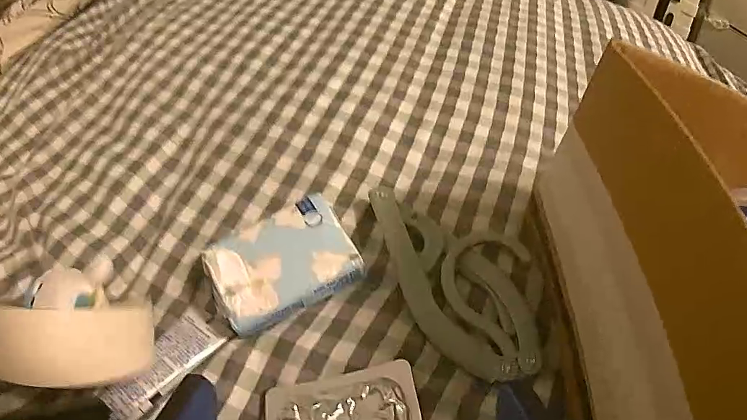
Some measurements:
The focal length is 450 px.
Distance to the camera of the open cardboard box located at (683,213), compared with the blue tissue pack: closer.
Vertical direction in the photo, the small tube to the open cardboard box located at (683,213): up.
The horizontal direction the blue tissue pack must move in the image to reach the small tube is left.
Looking at the image, the small tube is positioned relative to the blue tissue pack in this vertical direction: down.
Moving the open cardboard box located at (683,213) over to the blue tissue pack requires a horizontal shift in the frame to the left.
Compared with the small tube, the open cardboard box located at (683,213) is, in distance from the camera, closer.
